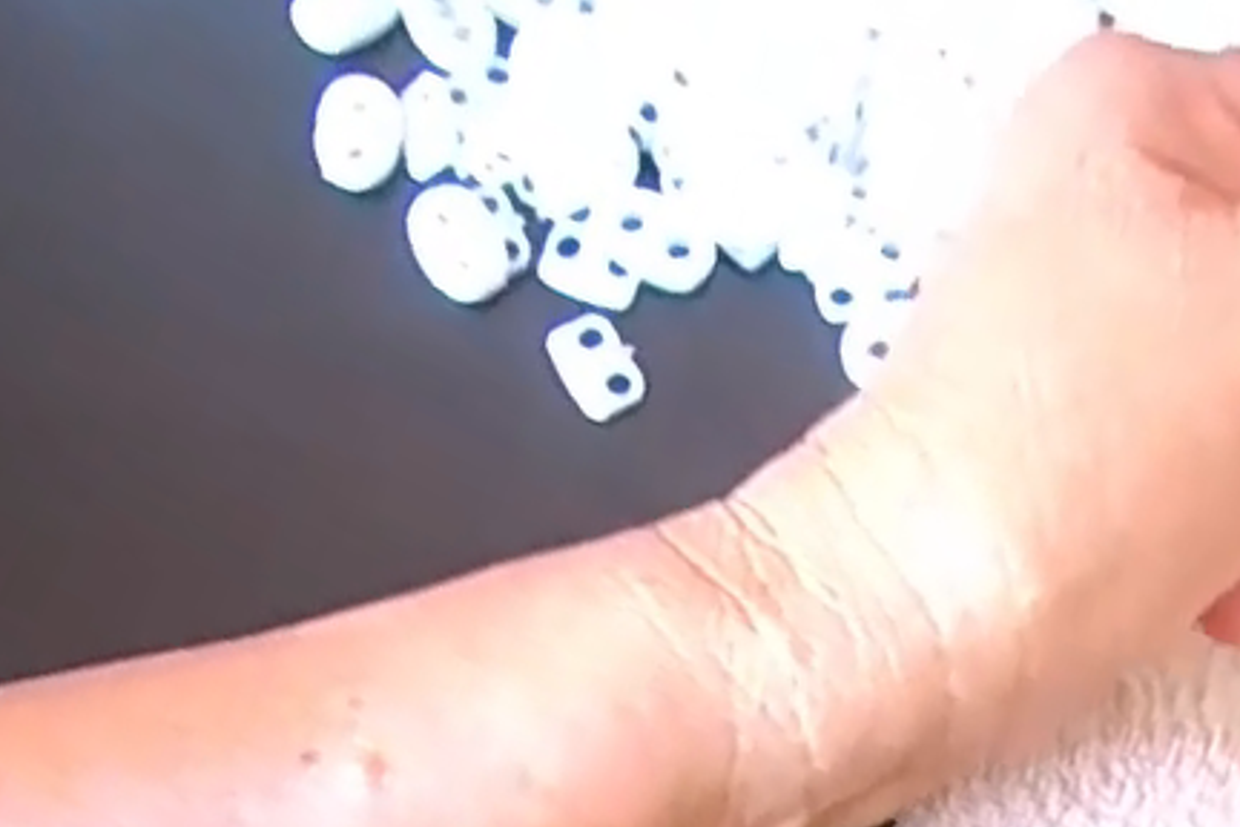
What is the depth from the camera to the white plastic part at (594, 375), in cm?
29.9
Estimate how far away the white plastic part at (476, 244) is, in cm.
30.6
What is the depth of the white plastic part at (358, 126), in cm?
31.5
